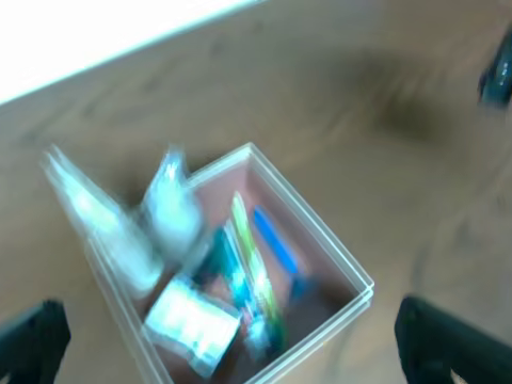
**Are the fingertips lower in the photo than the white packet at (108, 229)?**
Yes.

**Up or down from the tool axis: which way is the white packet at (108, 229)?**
You'd move down.

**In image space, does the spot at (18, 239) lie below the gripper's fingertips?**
No.

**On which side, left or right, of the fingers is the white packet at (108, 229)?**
The white packet at (108, 229)? left.

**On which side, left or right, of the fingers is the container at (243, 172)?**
The container at (243, 172)? right.

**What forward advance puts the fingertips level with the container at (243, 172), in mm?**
Still 308 mm.

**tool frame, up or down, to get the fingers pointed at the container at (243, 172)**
Move the gripper down.

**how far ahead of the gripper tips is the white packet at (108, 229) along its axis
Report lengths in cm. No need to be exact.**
16 cm more.

